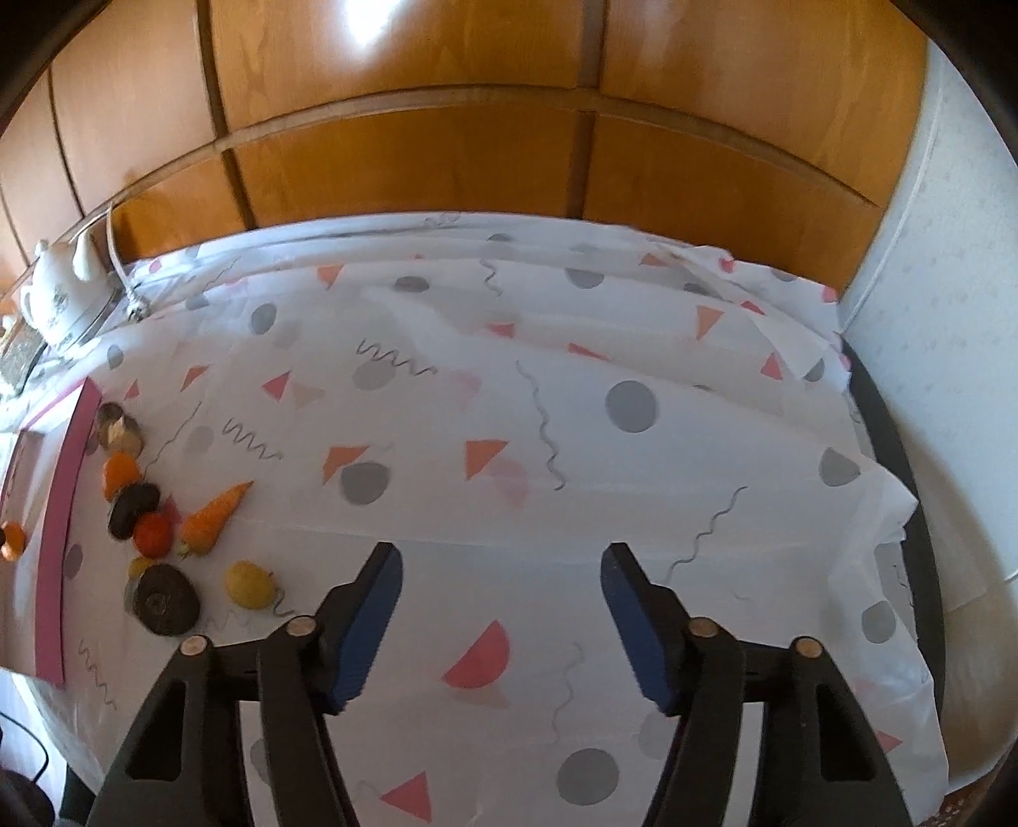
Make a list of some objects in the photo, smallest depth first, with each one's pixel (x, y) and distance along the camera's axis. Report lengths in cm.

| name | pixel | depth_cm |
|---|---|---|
| yellow toy fruit | [251, 586] | 16.3 |
| orange toy carrot | [198, 534] | 17.9 |

